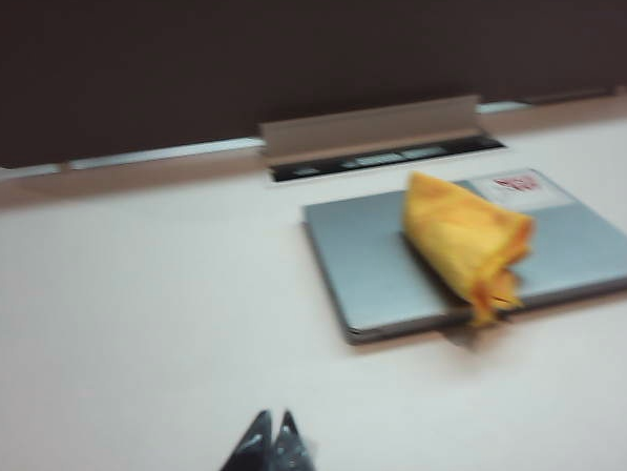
Query: If I'm looking through this camera, how far away is the point at [535, 184]? Report lengths in inches. Round it. Format: JSON
Result: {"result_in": 24}
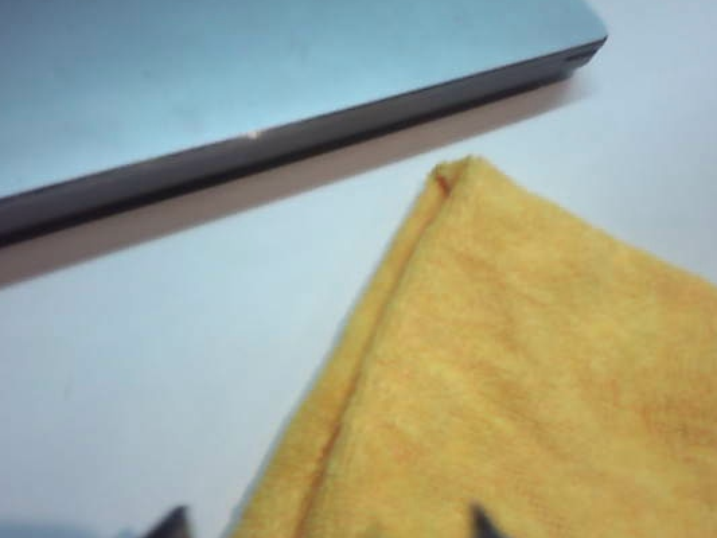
Query: If I'm looking through this camera, how far away is the point at [428, 281]? Report lengths in inches. Round it. Format: JSON
Result: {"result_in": 7}
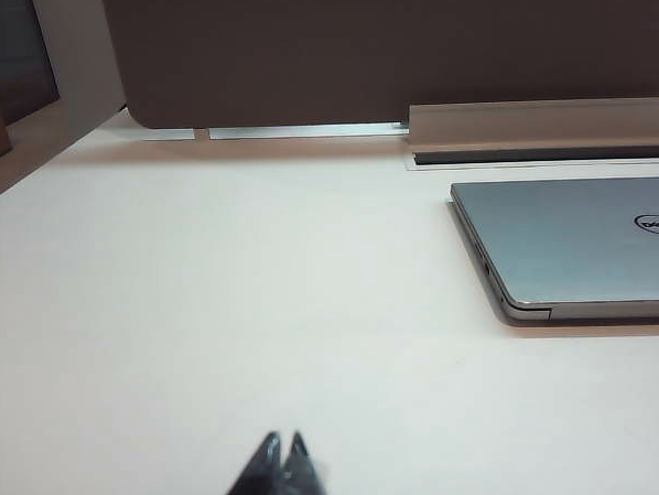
Query: If I'm looking through this camera, how far away is the point at [103, 488]? Report lengths in inches. Round it. Format: JSON
Result: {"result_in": 10}
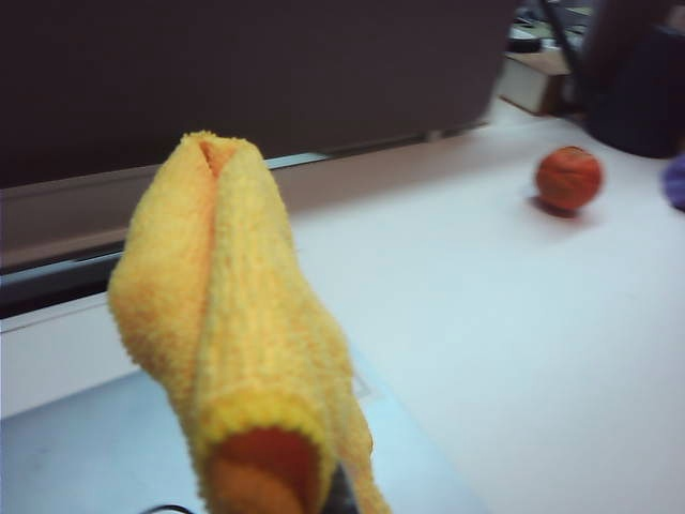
Query: If I'm looking through this camera, how far away is the point at [521, 255]? Report lengths in inches. Round it. Format: JSON
Result: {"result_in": 20}
